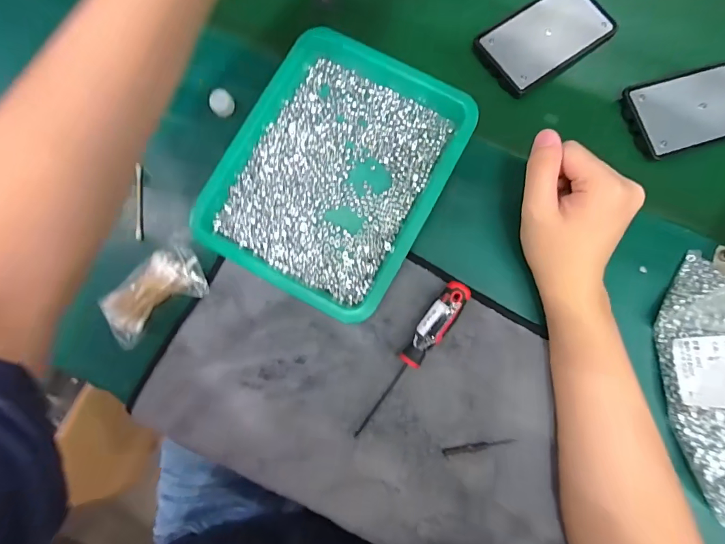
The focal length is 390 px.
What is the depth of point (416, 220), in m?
0.328
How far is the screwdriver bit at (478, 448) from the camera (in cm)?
31.6
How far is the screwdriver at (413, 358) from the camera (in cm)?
31.8
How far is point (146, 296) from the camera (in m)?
0.318
